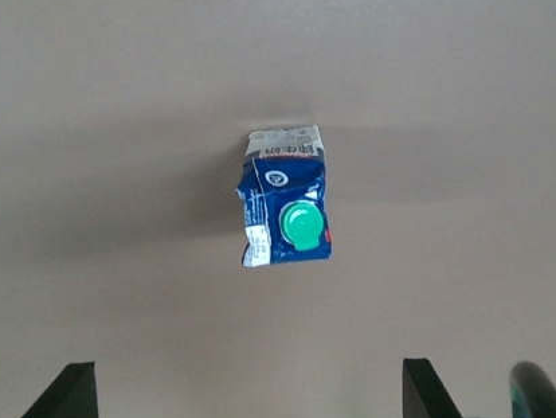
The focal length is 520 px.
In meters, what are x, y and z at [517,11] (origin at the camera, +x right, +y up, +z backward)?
(0.253, 0.208, -0.531)

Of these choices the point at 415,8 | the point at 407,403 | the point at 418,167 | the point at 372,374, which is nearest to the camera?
the point at 407,403

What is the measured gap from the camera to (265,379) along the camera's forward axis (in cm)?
67.1

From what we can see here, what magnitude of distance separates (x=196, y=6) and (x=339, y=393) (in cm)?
49.9

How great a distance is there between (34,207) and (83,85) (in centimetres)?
15.4

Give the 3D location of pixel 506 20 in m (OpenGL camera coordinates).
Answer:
(0.243, 0.199, -0.534)

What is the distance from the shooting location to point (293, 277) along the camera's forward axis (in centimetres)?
62.7

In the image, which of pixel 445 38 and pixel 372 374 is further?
pixel 372 374

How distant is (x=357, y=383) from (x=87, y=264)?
367mm

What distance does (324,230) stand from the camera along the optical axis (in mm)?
393

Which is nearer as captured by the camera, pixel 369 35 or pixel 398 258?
pixel 369 35

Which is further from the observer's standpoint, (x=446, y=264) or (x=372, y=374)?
(x=372, y=374)

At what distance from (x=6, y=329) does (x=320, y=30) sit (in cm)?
51.5

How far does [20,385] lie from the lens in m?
0.668

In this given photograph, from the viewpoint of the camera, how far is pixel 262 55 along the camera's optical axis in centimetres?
54.3

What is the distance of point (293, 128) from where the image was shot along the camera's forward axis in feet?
1.869

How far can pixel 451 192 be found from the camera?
59.5 centimetres

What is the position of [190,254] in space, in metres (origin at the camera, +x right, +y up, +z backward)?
(-0.103, -0.053, -0.615)

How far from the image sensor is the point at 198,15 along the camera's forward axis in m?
0.529

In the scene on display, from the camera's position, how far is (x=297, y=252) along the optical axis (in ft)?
1.296

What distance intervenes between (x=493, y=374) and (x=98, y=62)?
0.609m

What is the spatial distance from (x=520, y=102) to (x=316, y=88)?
22.7 cm

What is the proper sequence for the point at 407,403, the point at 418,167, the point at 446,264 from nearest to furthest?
1. the point at 407,403
2. the point at 418,167
3. the point at 446,264
